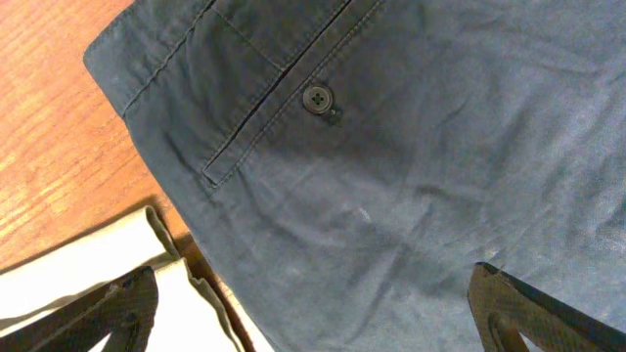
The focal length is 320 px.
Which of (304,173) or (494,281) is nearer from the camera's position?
(494,281)

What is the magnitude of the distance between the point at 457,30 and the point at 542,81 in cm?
4.7

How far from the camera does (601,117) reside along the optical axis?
0.145 m

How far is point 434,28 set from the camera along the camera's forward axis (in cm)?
15.6

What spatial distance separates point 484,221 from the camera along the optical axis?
157 mm

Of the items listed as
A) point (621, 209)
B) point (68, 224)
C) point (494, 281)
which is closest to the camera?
point (494, 281)

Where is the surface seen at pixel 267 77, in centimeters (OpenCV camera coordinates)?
(-2.2, -5.1, 16.6)

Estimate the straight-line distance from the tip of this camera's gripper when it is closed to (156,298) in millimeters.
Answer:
49

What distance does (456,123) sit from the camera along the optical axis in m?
0.157

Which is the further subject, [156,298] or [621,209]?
[621,209]

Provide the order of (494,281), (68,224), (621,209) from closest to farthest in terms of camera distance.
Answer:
1. (494,281)
2. (621,209)
3. (68,224)

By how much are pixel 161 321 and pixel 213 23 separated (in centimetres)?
17.5

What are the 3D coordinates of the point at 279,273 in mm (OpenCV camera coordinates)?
(-17, 53, 172)

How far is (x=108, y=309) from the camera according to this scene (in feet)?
0.252

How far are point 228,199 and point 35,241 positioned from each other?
0.427 ft

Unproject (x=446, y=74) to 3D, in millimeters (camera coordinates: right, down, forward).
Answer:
(68, -50, 156)

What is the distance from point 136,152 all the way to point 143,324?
0.127 m

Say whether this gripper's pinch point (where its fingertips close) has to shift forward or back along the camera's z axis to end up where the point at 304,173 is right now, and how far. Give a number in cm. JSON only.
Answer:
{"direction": "forward", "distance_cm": 7.3}

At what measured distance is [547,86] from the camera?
149 millimetres

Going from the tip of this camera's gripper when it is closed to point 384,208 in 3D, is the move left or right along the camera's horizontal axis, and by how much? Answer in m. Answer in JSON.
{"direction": "right", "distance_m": 0.039}

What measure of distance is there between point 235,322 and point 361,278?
83mm

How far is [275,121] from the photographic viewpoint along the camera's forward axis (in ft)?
0.548

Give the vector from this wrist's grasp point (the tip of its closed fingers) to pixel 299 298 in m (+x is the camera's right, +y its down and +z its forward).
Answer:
(-0.005, 0.032, 0.076)

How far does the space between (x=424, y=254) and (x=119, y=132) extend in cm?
18.8

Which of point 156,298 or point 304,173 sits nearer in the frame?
point 156,298

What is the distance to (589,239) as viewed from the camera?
149 millimetres

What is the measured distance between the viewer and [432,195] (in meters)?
0.160
